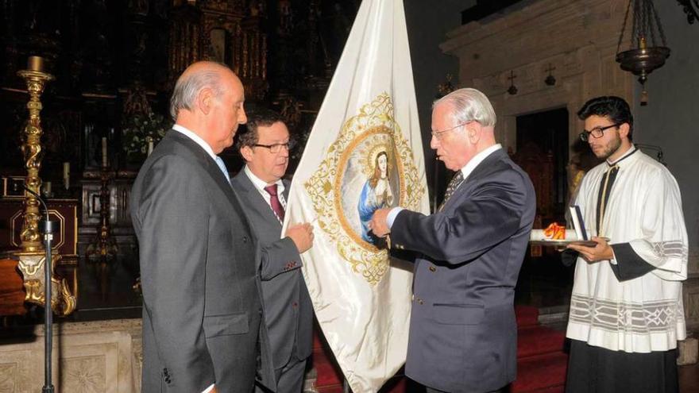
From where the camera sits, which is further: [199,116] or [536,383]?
[536,383]

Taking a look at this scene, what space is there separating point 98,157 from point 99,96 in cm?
96

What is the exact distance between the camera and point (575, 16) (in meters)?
7.72

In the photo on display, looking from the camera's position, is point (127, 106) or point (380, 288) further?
point (127, 106)

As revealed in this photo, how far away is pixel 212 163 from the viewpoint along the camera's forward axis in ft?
6.08

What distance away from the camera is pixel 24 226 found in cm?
342

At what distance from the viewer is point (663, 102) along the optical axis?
681 centimetres

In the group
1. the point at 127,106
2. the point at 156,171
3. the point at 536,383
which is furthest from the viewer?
the point at 127,106

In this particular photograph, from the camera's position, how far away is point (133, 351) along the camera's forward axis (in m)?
3.42

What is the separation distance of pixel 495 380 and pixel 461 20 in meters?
9.48

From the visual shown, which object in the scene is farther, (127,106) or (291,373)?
(127,106)

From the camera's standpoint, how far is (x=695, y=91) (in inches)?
254

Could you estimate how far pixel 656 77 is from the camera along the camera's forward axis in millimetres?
6871

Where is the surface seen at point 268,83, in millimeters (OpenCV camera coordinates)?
(-1430, -1981, 9883)

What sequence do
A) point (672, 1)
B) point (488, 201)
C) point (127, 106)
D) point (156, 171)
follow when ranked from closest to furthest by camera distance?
point (156, 171)
point (488, 201)
point (672, 1)
point (127, 106)

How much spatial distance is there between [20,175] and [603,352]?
7.57 metres

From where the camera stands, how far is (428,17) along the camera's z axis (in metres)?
10.6

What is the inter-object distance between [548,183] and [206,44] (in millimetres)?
6002

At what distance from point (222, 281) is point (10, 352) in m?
2.13

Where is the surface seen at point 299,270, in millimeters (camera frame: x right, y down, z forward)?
(-226, 331, 2521)

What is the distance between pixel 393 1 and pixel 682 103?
545 cm

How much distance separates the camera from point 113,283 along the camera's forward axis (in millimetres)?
5305

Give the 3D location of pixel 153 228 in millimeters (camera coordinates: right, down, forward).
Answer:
(-571, 93, 1642)
